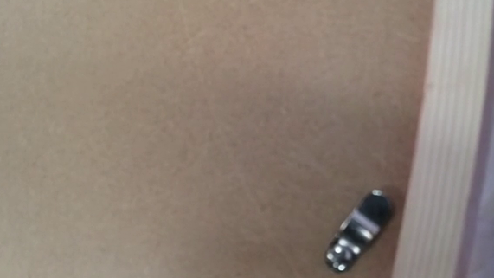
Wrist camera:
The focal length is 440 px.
**Question:** What distance is the small metal clip from the camera at?
**Answer:** 10.1 cm.

**Question:** What is the longest measurement of the small metal clip?
**Answer:** 2.2 cm.

